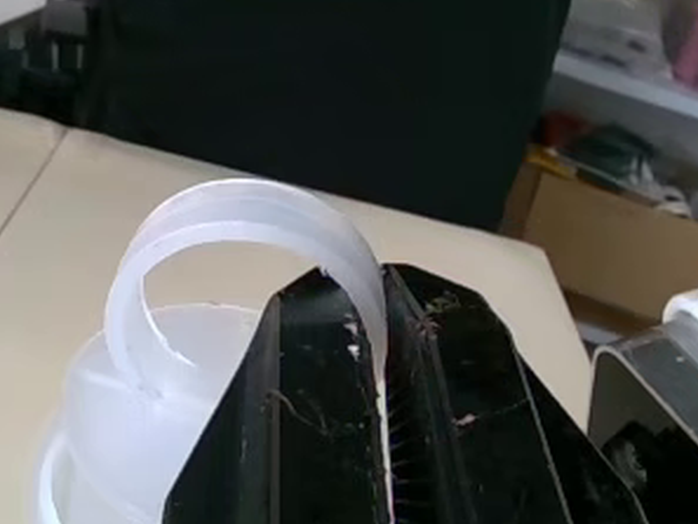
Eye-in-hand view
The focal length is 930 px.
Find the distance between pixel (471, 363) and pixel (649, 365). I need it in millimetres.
about 75 millimetres

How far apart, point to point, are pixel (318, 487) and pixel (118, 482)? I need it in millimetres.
about 43 millimetres

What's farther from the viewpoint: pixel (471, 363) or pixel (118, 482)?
pixel (118, 482)

